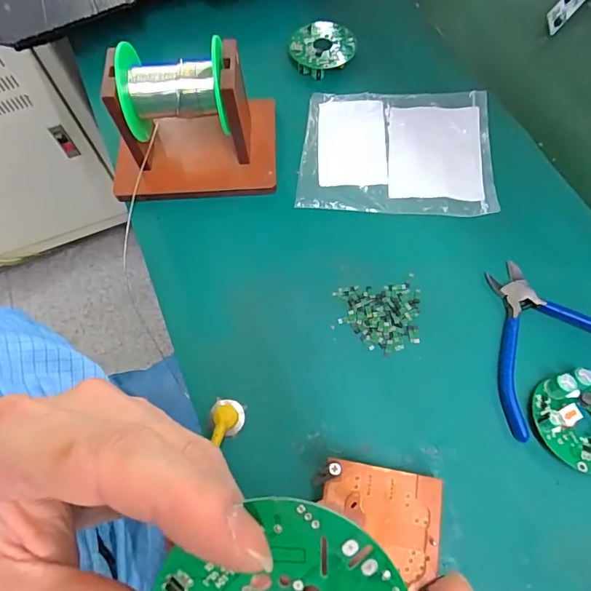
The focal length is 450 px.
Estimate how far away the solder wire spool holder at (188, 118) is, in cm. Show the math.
Edges: (102, 102), (274, 102)
Actual size ≈ 13.9 cm
Size in the image = 274 - 102 = 172 px
Depth = focal length × actual size / size in the image = 450 × 13.9 / 172 = 36.4 cm
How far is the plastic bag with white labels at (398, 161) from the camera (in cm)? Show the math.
Edges: (301, 157), (491, 155)
Actual size ≈ 16.8 cm
Size in the image = √((491 - 301)² + (157 - 155)²) = 190 px
Depth = focal length × actual size / size in the image = 450 × 16.8 / 190 = 39.8 cm
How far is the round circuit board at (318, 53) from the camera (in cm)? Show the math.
Edges: (288, 49), (356, 49)
Actual size ≈ 6.7 cm
Size in the image = 356 - 288 = 68 px
Depth = focal length × actual size / size in the image = 450 × 6.7 / 68 = 44.3 cm
